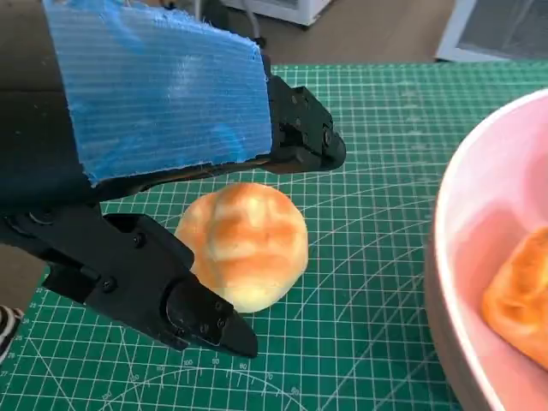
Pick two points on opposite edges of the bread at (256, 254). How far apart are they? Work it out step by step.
Physical size ≈ 7.0 cm
Endpoints: (209, 194), (285, 292)
Size in the image = √((285 − 209)² + (292 − 194)²) = 124 px
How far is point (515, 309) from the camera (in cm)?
16.0
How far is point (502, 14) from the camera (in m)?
1.080
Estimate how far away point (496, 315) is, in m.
0.167
